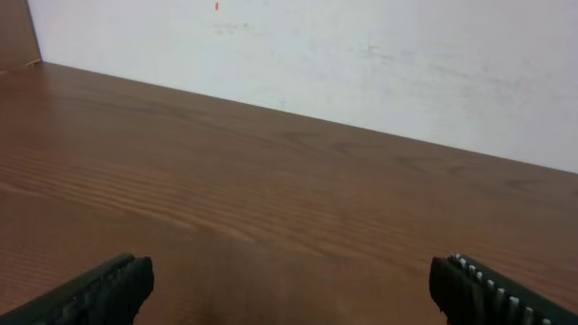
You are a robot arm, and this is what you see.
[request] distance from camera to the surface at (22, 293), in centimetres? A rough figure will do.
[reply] 25 cm
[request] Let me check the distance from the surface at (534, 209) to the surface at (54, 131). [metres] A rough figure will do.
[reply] 0.74 m
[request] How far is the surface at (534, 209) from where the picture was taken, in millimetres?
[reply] 479 mm
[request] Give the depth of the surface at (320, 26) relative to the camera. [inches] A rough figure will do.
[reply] 22 in
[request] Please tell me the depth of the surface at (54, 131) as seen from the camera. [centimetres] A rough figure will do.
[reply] 45 cm
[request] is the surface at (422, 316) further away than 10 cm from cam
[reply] yes
